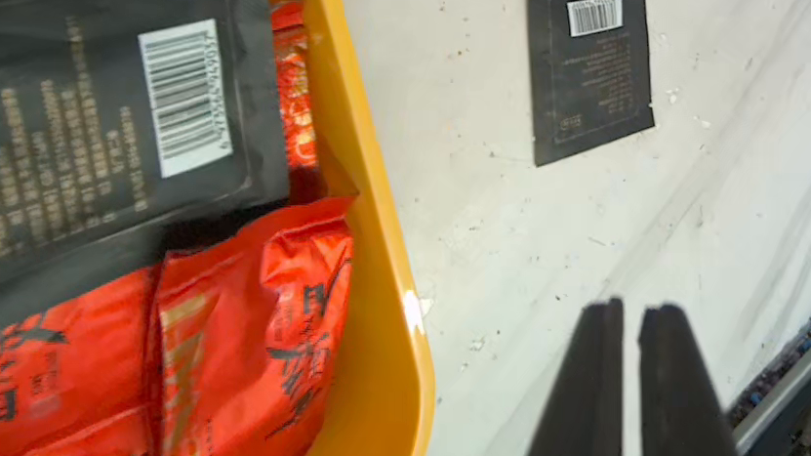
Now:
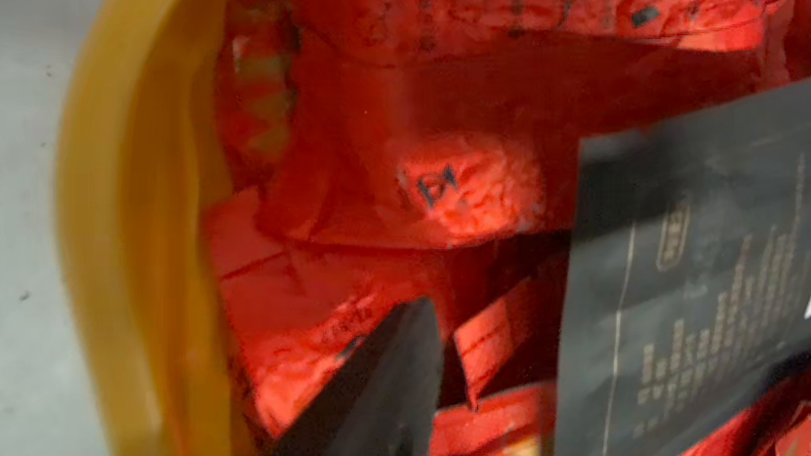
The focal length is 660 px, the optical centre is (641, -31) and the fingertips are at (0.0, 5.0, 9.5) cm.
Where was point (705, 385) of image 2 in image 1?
[16, 239]
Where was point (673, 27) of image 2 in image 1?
out of view
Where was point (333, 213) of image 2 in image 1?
out of view
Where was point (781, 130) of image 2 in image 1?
out of view
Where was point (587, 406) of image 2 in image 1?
out of view
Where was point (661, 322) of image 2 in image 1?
out of view
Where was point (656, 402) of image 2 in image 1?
out of view
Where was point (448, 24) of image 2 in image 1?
out of view
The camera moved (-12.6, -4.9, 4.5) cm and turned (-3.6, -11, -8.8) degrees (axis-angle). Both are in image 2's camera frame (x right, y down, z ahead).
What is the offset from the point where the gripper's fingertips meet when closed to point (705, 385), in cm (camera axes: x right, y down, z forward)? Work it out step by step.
Same point in image 1: (16, 239)
Lens distortion: small
Corrected for the turn = (16, 239) rotated by (3.6, 11, 8.8) degrees = (205, 84)
Parallax in x = 205 - 705 = -500 px
Pixels from centre = 205 - 641 = -436 px
Depth = (focal length × move right - pixels from centre × move ahead) / parallax = (660 × (-12.6) - (-436) × 4.5) / (-500) = (-8316 - (-1962)) / (-500) = -6354 / (-500) = 12.7 cm
Right of the camera ≈ 1.2 cm
Down from the camera ≈ 7.5 cm
From the fingertips = (right, down, depth) - fingertips = (1.2, 7.5, 12.7) - (0.0, 5.0, 9.5) = (1.2, 2.5, 3.2) cm
Between the fingers? no
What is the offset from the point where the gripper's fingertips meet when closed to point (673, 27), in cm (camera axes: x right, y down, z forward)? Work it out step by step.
Same point in image 1: out of view, so can't triangulate
Depth ≈ 11.0 cm
Right of the camera = (x - centre x) × depth / focal length = (673 - 641) × 11.0 / 660 = 0.5 cm
Down from the camera = (y - centre y) × depth / focal length = (27 - (-31)) × 11.0 / 660 = 1.0 cm
From the fingertips = (right, down, depth) - fingertips = (0.5, 1.0, 11.0) - (0.0, 5.0, 9.5) = (0.5, -4.0, 1.5) cm
Between the fingers? no
